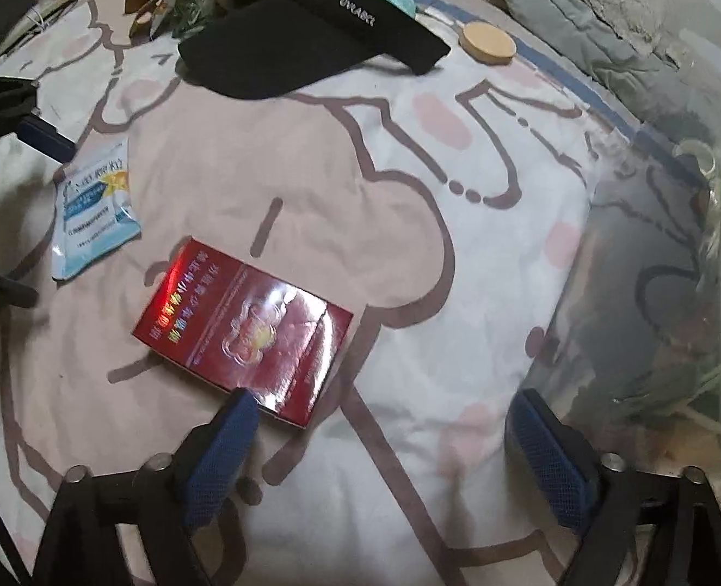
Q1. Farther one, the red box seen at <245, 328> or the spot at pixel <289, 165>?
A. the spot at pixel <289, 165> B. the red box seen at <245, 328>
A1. A. the spot at pixel <289, 165>

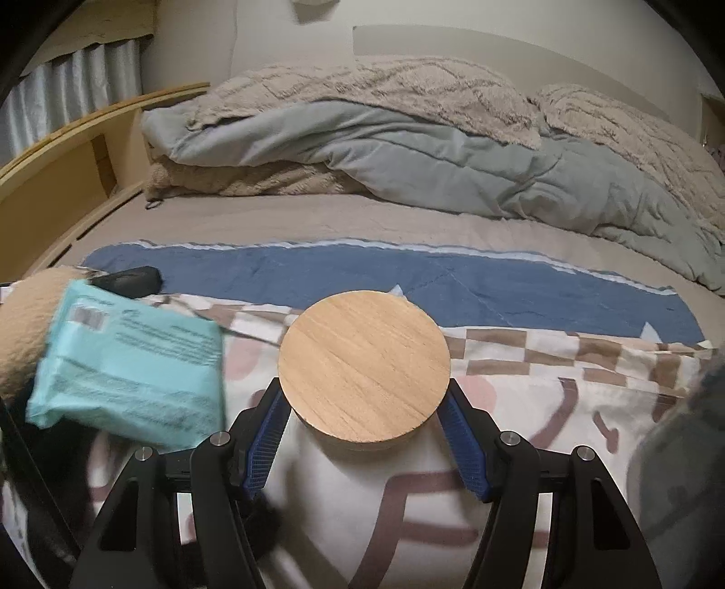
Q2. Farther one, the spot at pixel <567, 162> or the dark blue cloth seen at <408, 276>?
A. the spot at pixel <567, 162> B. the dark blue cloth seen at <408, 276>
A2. A. the spot at pixel <567, 162>

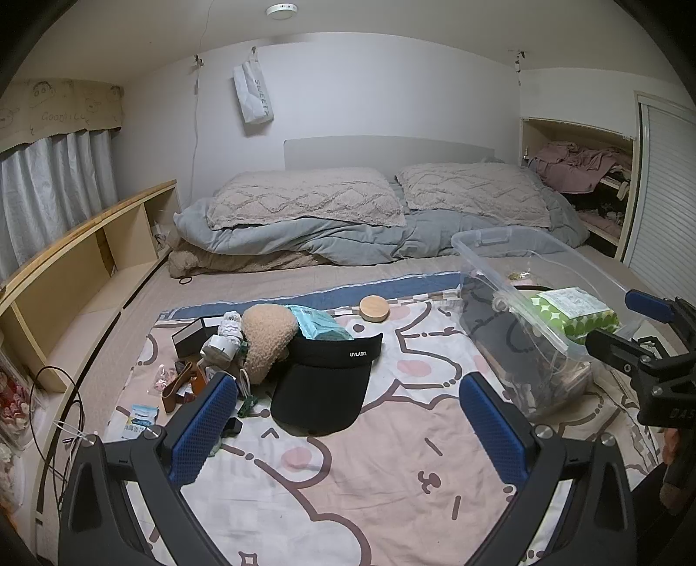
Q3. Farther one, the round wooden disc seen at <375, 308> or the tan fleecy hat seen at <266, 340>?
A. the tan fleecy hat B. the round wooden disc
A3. B. the round wooden disc

